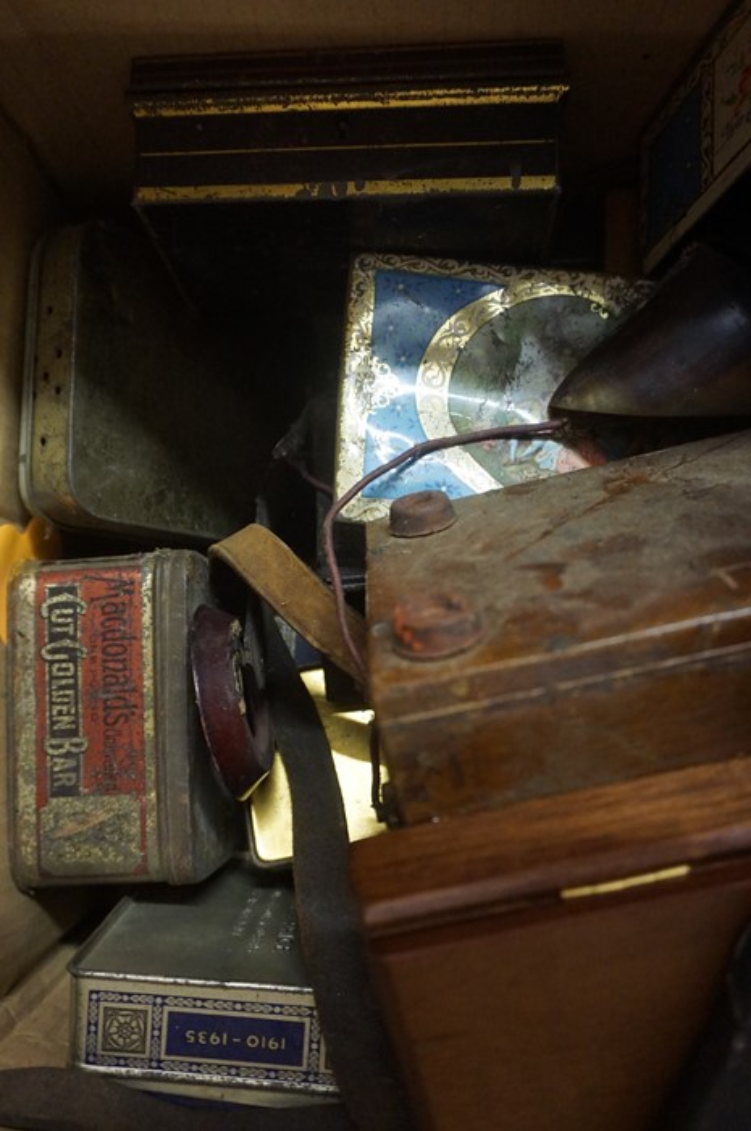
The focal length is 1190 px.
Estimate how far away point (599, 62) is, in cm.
53.1
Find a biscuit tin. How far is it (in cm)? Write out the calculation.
Pixel: (130, 399)
Edges: (65, 228), (188, 542)
Size in the image = sqrt((188 - 65)^2 + (542 - 228)^2) = 337 px
Actual size ≈ 17.1 cm
Distance = focal length * actual size / size in the image = 1190 * 17.1 / 337 = 60.4 cm
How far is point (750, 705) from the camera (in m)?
0.384
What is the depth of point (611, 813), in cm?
36.7
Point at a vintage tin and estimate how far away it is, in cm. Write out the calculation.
Pixel: (349, 121)
Edges: (136, 131), (559, 115)
Size in the image = sqrt((559 - 136)^2 + (131 - 115)^2) = 423 px
Actual size ≈ 18.7 cm
Distance = focal length * actual size / size in the image = 1190 * 18.7 / 423 = 52.6 cm
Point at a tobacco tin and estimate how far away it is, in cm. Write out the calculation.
Pixel: (112, 724)
Edges: (96, 559), (125, 879)
Size in the image = sqrt((125 - 96)^2 + (879 - 559)^2) = 321 px
Actual size ≈ 14.1 cm
Distance = focal length * actual size / size in the image = 1190 * 14.1 / 321 = 52.3 cm
